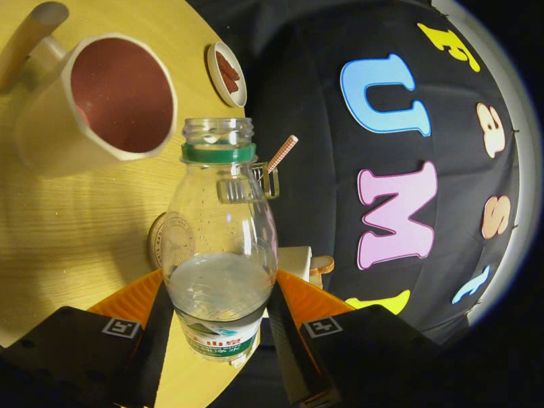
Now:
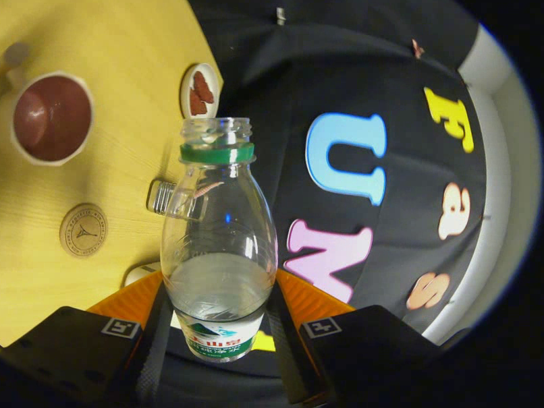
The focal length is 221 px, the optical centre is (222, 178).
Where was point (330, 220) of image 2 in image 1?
[392, 161]
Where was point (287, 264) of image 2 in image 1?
[365, 219]
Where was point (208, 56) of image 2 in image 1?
[216, 37]
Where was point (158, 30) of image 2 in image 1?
[162, 18]
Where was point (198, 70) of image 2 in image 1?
[216, 50]
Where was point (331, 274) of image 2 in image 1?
[410, 218]
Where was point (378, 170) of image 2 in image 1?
[417, 103]
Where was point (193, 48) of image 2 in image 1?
[201, 32]
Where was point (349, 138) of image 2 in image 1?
[379, 79]
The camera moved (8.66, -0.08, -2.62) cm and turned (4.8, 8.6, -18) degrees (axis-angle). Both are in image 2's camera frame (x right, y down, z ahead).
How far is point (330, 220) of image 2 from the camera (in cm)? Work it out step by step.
Match in image 1: (392, 161)
Lens distortion: too large to triangulate
Depth by eye ≈ 60.0 cm
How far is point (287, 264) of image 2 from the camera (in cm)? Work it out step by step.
Match in image 1: (365, 219)
Lens distortion: too large to triangulate
Depth by eye ≈ 60.1 cm
